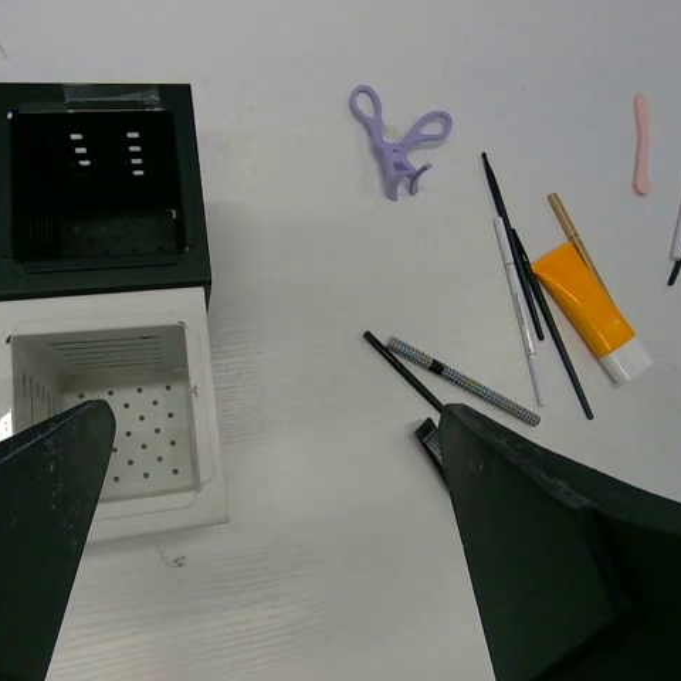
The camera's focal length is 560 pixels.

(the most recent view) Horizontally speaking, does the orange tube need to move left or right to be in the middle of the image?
left
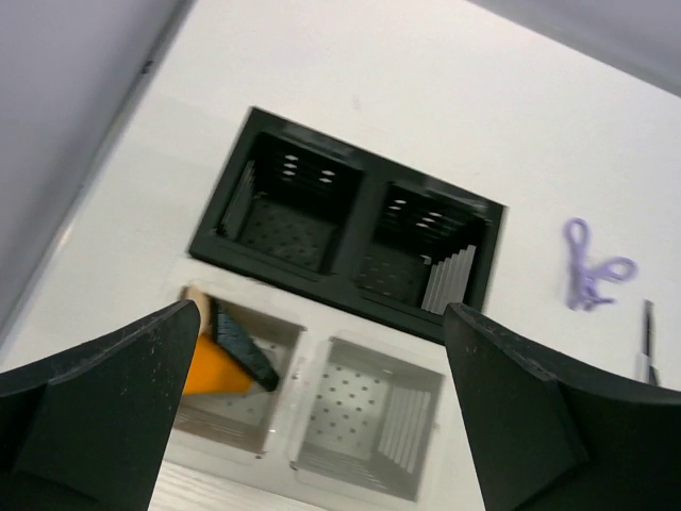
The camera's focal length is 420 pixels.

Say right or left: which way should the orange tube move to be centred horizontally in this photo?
right
